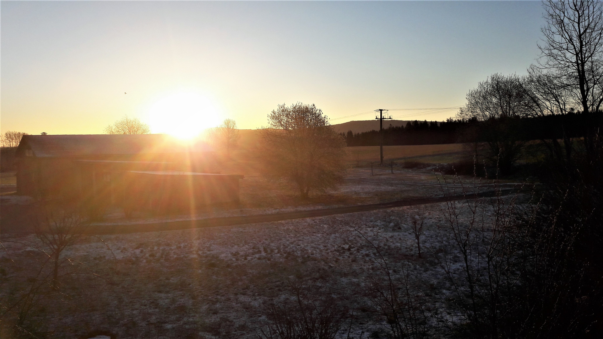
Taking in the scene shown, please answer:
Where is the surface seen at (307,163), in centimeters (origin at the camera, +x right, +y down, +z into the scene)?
(46, -44, 2780)

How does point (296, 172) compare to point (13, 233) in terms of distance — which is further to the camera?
point (296, 172)

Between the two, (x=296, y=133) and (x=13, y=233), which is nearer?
(x=13, y=233)

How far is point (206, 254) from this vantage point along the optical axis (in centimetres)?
1450

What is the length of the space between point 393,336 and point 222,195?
2071cm

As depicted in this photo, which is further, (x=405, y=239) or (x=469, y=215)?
(x=469, y=215)

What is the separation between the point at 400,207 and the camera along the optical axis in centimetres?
2356

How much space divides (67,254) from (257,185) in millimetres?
25993

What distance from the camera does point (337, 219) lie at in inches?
798

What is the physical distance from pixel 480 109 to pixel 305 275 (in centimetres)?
4058

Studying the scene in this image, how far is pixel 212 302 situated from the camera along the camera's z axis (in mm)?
10320

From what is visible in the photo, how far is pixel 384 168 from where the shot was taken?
195 ft

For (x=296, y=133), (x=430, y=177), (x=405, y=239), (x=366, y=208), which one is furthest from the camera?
(x=430, y=177)

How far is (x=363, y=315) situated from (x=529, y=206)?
6.43 meters

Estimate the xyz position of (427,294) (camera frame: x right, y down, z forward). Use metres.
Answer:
(3.56, 3.54, 10.45)

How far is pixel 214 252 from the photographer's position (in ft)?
48.2

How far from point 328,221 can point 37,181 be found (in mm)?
30026

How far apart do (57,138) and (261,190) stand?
74.4ft

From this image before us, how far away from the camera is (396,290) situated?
1072 centimetres

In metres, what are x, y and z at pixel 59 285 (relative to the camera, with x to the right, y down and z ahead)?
(-7.31, 3.51, 11.21)

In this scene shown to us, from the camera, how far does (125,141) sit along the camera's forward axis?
4331cm

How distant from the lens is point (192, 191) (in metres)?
25.5

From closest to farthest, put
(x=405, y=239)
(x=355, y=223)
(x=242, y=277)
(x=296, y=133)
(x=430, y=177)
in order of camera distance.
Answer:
(x=242, y=277) → (x=405, y=239) → (x=355, y=223) → (x=296, y=133) → (x=430, y=177)
